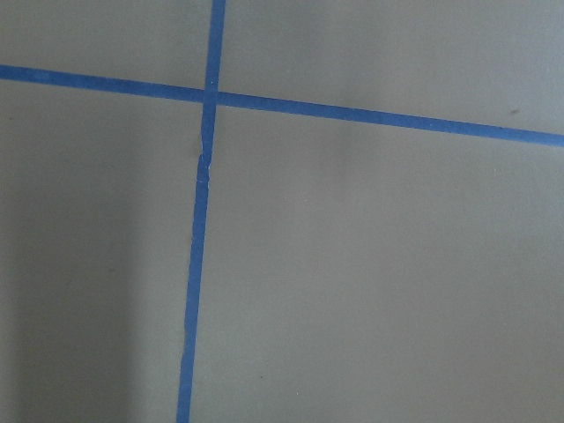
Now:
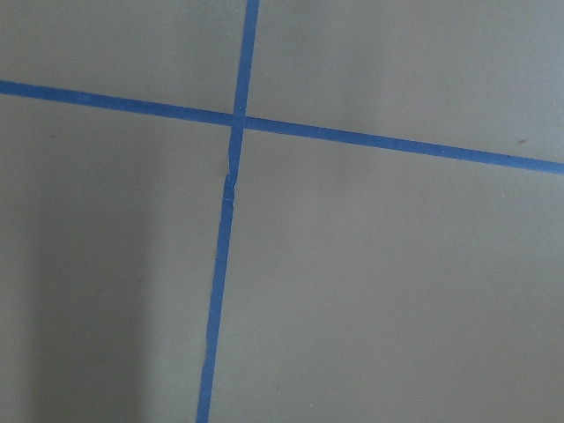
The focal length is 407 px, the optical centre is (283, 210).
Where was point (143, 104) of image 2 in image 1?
[106, 81]
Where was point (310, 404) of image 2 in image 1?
[296, 393]
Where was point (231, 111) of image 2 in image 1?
[202, 86]
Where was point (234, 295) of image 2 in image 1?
[213, 282]
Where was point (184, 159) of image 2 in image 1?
[154, 140]
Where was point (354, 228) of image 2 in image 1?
[338, 208]
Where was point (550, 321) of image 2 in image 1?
[545, 300]
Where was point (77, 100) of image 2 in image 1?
[36, 78]
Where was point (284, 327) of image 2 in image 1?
[266, 314]
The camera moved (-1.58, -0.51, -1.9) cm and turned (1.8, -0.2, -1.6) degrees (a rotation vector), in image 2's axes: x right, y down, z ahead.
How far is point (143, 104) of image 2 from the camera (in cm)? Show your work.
Same point in image 1: (106, 81)
Lens distortion: small
Corrected for the turn = (106, 81) rotated by (-1.8, 0.2, 1.6) degrees = (113, 90)
Parallax in x = 113 − 143 = -30 px
Pixels from centre = 113 − 283 = -170 px
Depth = (focal length × move right − pixels from centre × move ahead) / parallax = (407 × (-1.58) − (-170) × (-1.9)) / (-30) = (-643.06 − 323) / (-30) = -966.06 / (-30) = 32.2 cm
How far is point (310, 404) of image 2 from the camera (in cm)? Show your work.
Same point in image 1: (296, 393)
Lens distortion: small
Corrected for the turn = (296, 393) rotated by (-1.8, 0.2, 1.6) degrees = (292, 409)
Parallax in x = 292 − 310 = -18 px
Pixels from centre = 292 − 283 = 9 px
Depth = (focal length × move right − pixels from centre × move ahead) / parallax = (407 × (-1.58) − 9 × (-1.9)) / (-18) = (-643.06 − (-17.1)) / (-18) = -625.96 / (-18) = 34.8 cm
